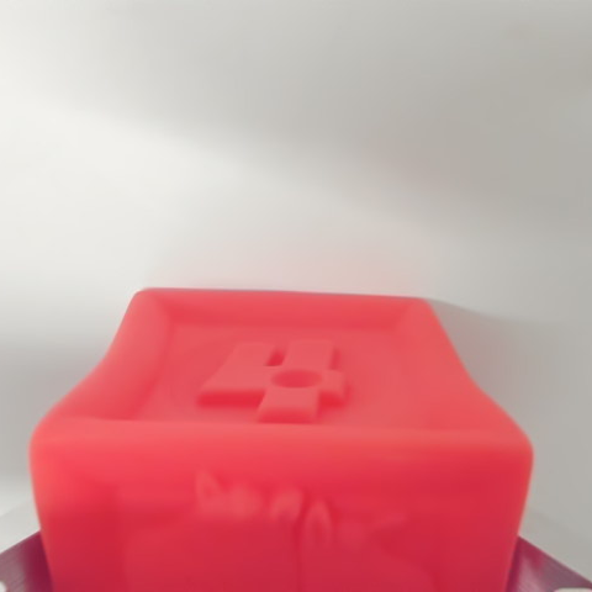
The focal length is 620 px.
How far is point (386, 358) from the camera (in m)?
0.096
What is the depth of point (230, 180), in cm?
11.0
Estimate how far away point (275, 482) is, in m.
0.070
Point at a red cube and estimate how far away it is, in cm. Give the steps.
Position in the image: (255, 440)
Edge pixels: (32, 440), (527, 440)
Apparent size = 527 - 32 = 495 px
Real size ≈ 5.5 cm
Depth = focal length · real size / apparent size = 620 · 5.5 / 495 = 6.9 cm
